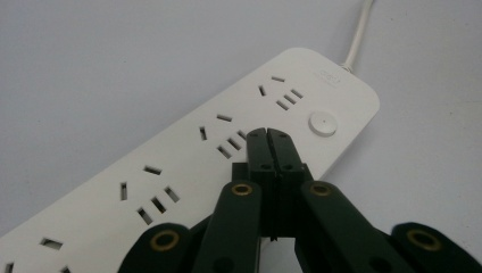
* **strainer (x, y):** not found
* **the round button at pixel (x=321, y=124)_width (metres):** 0.014
